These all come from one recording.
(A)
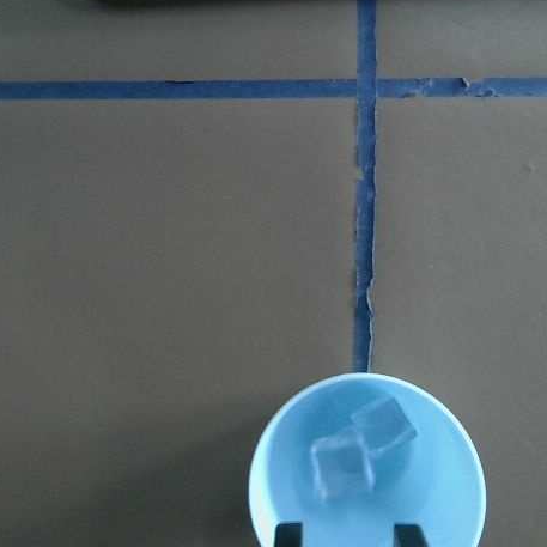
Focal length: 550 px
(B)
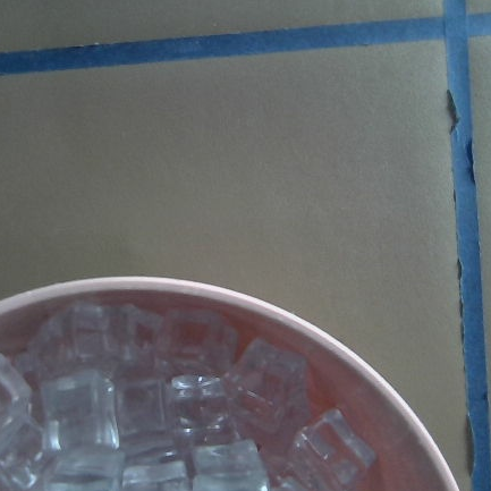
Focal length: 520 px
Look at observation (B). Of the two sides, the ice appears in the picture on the left.
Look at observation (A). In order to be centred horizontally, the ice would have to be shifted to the left.
